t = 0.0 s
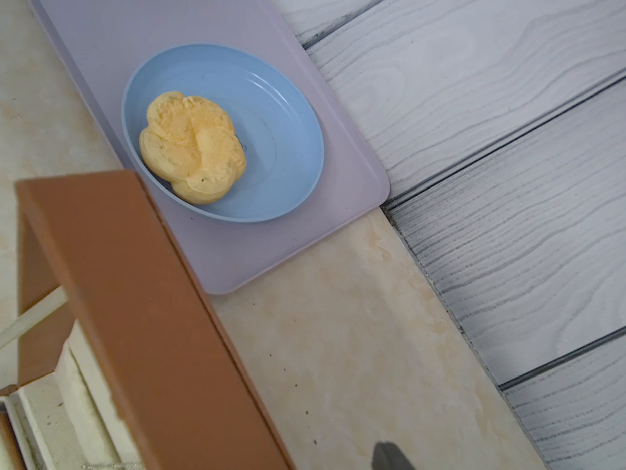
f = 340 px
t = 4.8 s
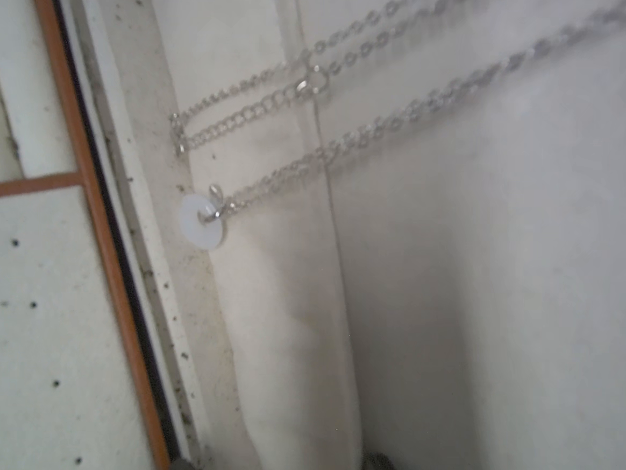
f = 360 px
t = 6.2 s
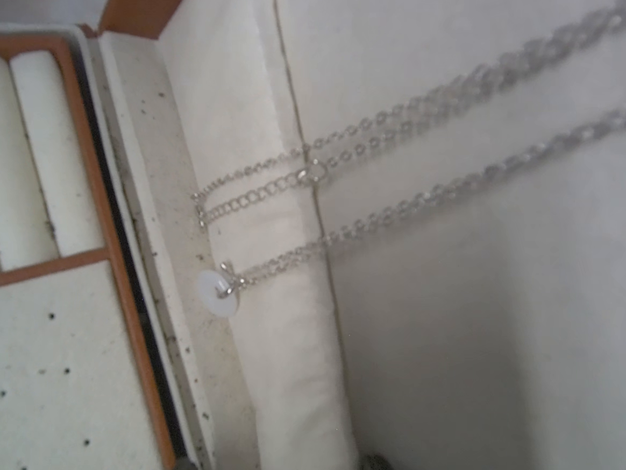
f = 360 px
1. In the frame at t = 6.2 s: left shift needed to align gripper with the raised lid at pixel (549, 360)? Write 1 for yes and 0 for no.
0
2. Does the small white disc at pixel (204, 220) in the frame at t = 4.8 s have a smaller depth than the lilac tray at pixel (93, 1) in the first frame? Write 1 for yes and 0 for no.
1
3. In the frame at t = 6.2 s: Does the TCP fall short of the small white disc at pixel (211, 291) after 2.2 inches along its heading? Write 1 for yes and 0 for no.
0
